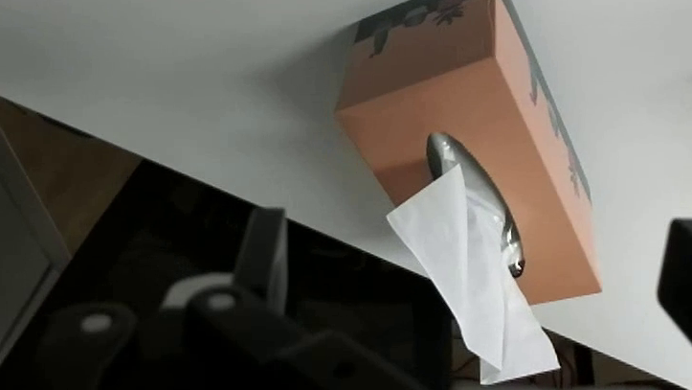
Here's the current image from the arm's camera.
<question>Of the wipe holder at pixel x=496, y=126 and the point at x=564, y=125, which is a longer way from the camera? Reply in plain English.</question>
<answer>Of the wipe holder at pixel x=496, y=126 and the point at x=564, y=125, the one sitting further away is the point at x=564, y=125.</answer>
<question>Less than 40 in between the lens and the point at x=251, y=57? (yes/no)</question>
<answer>yes</answer>
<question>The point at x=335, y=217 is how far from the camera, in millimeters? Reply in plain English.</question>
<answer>From where the picture was taken, the point at x=335, y=217 is about 725 mm away.</answer>
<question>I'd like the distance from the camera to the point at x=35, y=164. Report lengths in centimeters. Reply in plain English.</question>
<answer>In this image, the depth of the point at x=35, y=164 is roughly 202.0 cm.</answer>
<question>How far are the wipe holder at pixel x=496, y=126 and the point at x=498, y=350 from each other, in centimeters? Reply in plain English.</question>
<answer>As the crow flies, the wipe holder at pixel x=496, y=126 to the point at x=498, y=350 is 14.6 cm.</answer>
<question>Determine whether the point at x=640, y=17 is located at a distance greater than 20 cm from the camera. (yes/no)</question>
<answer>yes</answer>
